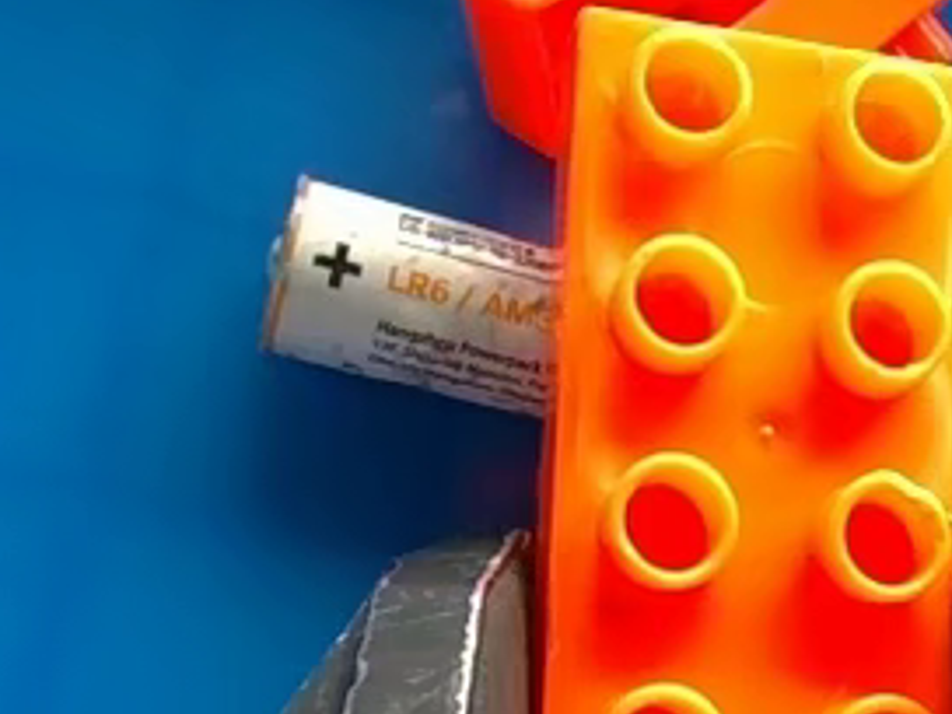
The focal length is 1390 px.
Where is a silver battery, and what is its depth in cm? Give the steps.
Pixel: (393, 292)
Opposite edges: (396, 379), (435, 216)
Apparent span = √((435 − 396)² + (379 − 216)²) = 168 px
Actual span ≈ 1.4 cm
Depth = focal length × actual span ÷ apparent span = 1390 × 1.4 ÷ 168 = 11.6 cm
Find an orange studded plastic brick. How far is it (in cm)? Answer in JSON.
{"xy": [761, 351], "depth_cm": 9.5}
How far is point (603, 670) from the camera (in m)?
0.092
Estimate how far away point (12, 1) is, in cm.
11.9
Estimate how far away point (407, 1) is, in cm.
12.9
